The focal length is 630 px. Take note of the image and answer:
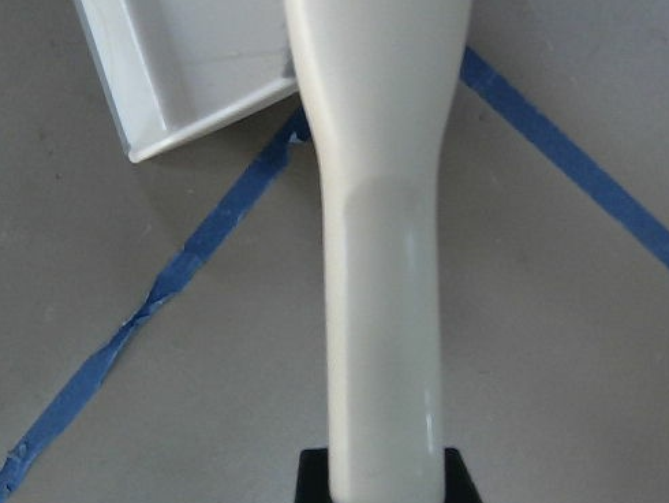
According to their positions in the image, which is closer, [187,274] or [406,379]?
[406,379]

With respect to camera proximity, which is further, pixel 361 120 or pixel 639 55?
pixel 639 55

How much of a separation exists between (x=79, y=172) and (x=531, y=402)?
7.16 inches

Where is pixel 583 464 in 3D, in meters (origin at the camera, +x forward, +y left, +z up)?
(0.235, -0.093, -0.079)

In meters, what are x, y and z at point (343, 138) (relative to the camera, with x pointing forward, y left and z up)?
(0.115, -0.002, 0.020)

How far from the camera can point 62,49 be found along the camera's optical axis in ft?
0.712

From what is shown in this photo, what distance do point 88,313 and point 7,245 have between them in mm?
37

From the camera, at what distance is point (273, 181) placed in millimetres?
223

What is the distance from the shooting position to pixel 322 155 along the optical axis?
0.394 feet

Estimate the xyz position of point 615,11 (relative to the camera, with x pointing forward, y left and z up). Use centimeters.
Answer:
(22.1, -9.7, 8.3)

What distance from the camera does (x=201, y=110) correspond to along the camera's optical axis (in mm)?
218

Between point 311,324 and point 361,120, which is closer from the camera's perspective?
point 361,120

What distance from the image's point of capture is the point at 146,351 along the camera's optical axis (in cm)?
22.7

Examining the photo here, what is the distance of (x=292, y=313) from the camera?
22.7 cm

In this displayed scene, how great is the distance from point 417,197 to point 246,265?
0.118m

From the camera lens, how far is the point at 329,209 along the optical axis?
0.119 meters

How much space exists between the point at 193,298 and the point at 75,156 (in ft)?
0.209

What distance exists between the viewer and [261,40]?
215 mm

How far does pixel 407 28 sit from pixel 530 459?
179mm

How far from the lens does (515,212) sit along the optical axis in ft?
0.743

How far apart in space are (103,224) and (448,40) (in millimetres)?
149
